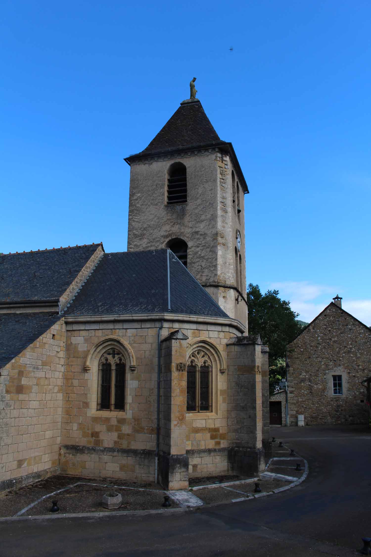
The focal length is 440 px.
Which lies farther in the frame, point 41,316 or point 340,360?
point 340,360

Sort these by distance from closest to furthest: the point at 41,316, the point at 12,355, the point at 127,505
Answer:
the point at 127,505 → the point at 12,355 → the point at 41,316

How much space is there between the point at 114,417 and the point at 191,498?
3241 mm

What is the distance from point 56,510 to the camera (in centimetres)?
858

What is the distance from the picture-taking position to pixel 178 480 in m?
10.5

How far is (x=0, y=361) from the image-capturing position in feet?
34.5

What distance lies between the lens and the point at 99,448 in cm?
1183

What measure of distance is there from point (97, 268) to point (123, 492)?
25.3 ft

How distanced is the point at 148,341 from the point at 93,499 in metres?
4.06

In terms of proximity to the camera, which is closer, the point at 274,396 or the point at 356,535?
the point at 356,535

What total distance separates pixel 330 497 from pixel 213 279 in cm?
990

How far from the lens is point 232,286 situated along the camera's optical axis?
1836 centimetres

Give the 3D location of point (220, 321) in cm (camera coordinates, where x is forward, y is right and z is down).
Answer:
(1271, 101, 126)

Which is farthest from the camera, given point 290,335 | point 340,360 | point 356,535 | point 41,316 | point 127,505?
point 290,335

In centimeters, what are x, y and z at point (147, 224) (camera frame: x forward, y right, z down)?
(2011, -173, -245)

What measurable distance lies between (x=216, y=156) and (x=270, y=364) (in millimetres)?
18892

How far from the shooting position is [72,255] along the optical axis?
15.6 m

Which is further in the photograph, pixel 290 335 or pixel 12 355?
pixel 290 335

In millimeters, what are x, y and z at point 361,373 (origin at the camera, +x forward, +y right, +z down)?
(25656, 10292, 5569)

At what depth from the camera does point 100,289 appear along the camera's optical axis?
45.9 feet

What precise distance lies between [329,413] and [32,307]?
19.3 m

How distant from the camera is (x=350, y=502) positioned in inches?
372

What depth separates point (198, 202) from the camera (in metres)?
19.5
